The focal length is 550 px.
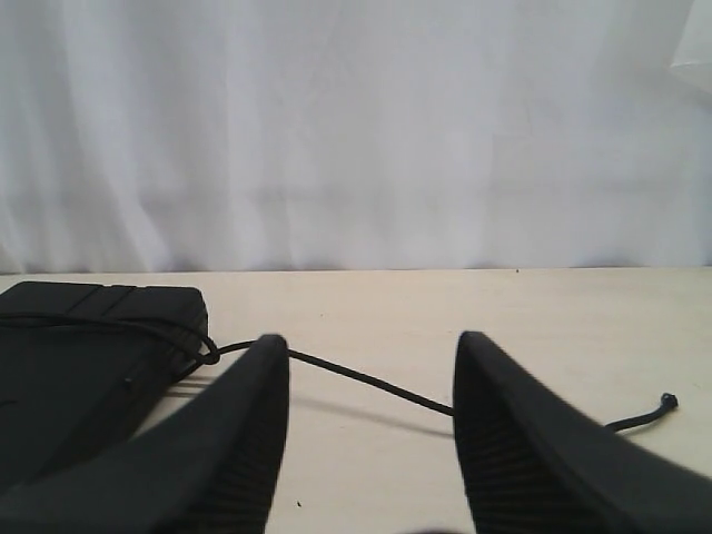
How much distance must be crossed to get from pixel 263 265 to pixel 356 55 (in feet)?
1.02

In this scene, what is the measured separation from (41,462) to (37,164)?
0.51 metres

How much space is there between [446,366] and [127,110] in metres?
0.49

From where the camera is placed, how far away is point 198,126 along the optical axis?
2.257ft

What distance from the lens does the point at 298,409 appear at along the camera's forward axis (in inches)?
18.96

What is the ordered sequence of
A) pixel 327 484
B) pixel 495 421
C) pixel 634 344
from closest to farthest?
pixel 495 421 < pixel 327 484 < pixel 634 344

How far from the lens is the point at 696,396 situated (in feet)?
1.54

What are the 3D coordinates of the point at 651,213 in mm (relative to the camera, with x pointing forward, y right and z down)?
(680, 364, -40)

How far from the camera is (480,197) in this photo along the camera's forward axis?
2.268 feet

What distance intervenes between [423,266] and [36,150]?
20.77 inches

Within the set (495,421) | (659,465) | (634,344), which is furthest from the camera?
(634,344)

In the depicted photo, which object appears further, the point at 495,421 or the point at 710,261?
the point at 710,261

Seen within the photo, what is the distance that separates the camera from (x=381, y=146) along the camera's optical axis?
2.214 ft

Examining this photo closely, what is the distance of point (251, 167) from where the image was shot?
70.7 centimetres

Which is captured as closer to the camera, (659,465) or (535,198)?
(659,465)

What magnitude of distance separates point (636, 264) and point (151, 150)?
640 millimetres

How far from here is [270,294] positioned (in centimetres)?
70.2

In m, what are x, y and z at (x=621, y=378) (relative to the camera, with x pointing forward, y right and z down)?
(0.499, 0.240, 0.120)

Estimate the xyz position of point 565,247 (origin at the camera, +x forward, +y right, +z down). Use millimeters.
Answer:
(710, 271, 2)

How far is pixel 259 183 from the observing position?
2.351 feet

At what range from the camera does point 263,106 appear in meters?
0.67

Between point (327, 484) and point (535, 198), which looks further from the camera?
point (535, 198)

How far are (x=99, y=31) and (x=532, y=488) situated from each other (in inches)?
27.93
